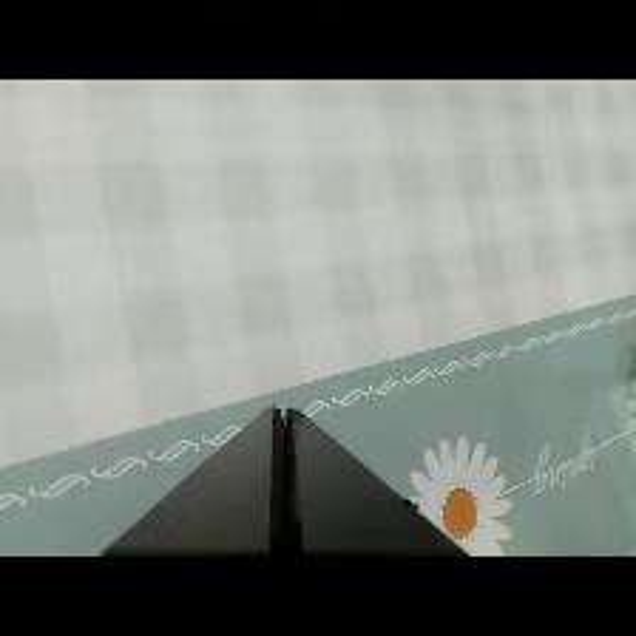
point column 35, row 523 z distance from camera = 36.1 cm
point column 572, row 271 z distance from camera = 65.2 cm
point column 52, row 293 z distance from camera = 37.6 cm
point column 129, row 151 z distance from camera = 40.8 cm
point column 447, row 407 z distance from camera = 54.0 cm
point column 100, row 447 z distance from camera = 38.4 cm
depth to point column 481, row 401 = 56.3 cm
